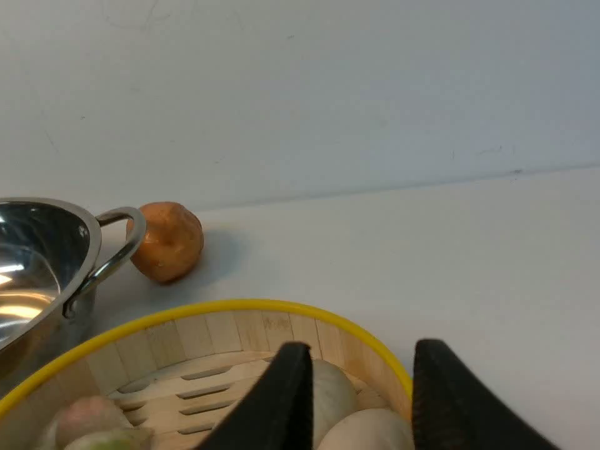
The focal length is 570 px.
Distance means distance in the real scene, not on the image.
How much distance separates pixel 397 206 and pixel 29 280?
32.6 centimetres

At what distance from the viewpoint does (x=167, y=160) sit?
579 millimetres

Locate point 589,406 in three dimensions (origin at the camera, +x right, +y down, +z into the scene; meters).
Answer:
(0.162, 0.102, 0.307)

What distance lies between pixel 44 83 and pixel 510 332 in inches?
18.09

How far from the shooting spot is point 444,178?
57.3 centimetres

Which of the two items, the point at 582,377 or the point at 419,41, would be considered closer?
the point at 582,377

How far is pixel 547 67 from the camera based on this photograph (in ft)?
1.666

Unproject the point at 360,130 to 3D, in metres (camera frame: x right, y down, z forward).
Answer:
(0.059, -0.092, 0.550)

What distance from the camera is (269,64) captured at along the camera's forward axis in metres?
0.522

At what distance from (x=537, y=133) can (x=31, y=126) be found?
48.9cm

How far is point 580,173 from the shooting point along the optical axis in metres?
0.542

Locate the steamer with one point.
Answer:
[212,307]

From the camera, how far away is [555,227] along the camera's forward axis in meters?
0.466

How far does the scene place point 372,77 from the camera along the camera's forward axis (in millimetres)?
522

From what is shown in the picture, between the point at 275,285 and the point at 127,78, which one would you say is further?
the point at 127,78

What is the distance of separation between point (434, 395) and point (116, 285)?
43.4cm

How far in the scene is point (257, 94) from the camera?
0.538 m

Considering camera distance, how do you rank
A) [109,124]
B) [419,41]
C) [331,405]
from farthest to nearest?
[109,124] → [419,41] → [331,405]
